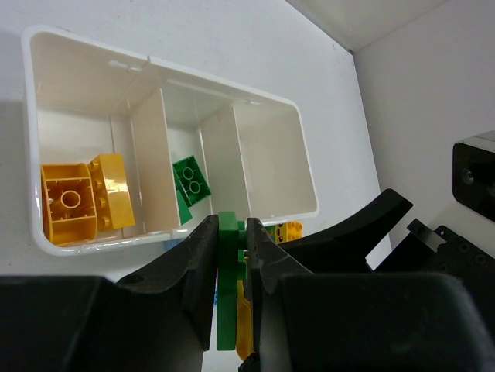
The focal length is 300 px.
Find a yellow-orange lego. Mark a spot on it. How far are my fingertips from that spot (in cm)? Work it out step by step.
Where the fingertips would meet: pixel (237, 223), depth ≈ 14.9 cm
Yellow-orange lego: pixel (112, 199), depth ≈ 24.6 cm
Ahead = object depth - fingertip depth = 24.6 - 14.9 = 9.7 cm
Right of the fingertips ≈ -10.6 cm
Down from the fingertips ≈ -0.9 cm
Total distance = √(ahead² + right² + down²) = √(9.7² + (-10.6)² + (-0.9)²) = 14.4 cm
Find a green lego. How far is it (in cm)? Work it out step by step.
Location: (191, 185)
Opposite edges: (179, 161), (198, 201)
Span in pixels = √((198 - 179)² + (201 - 161)²) = 44 px
Physical span ≈ 4.6 cm
Depth = focal length · physical span / span in pixels = 300 · 4.6 / 44 = 31.4 cm
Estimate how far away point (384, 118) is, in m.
0.79
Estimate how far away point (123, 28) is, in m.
0.33
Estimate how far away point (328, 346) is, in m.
0.03
